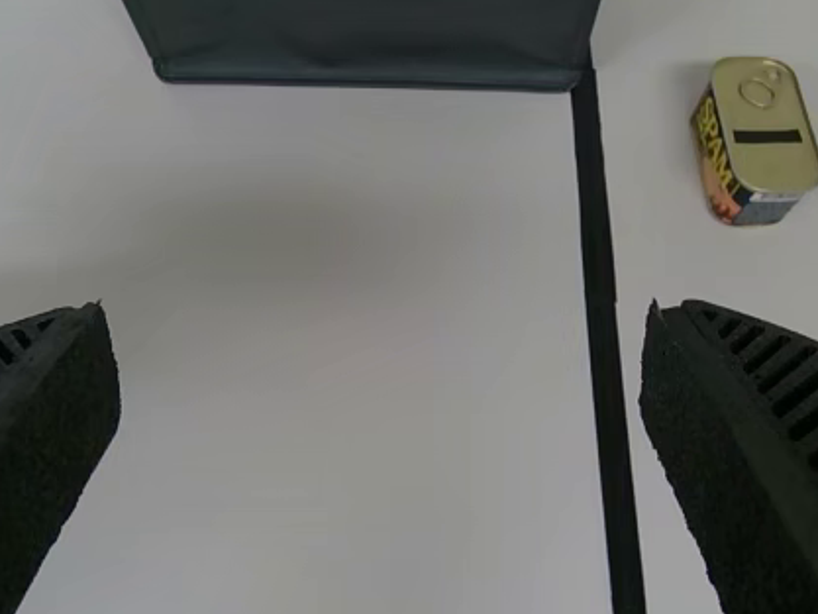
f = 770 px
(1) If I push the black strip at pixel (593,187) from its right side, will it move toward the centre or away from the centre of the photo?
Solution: toward the centre
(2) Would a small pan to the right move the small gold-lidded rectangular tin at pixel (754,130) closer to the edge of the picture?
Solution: no
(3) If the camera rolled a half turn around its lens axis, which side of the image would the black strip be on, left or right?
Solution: left
